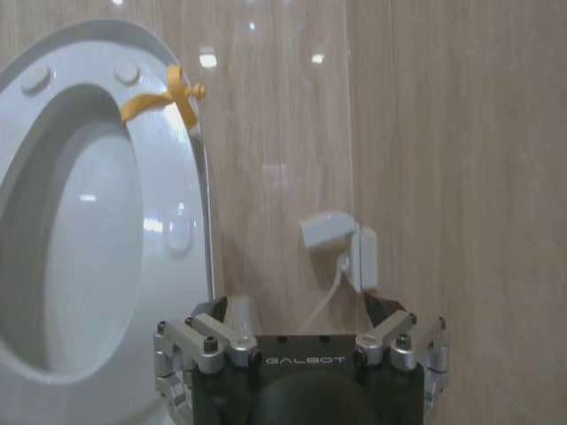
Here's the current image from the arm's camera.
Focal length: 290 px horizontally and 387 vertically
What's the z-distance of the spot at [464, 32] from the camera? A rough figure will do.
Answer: 0.31 m
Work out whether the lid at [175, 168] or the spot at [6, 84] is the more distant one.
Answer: The spot at [6, 84]
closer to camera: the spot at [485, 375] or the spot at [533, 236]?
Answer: The spot at [533, 236]
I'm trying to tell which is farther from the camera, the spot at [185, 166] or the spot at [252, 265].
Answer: The spot at [252, 265]
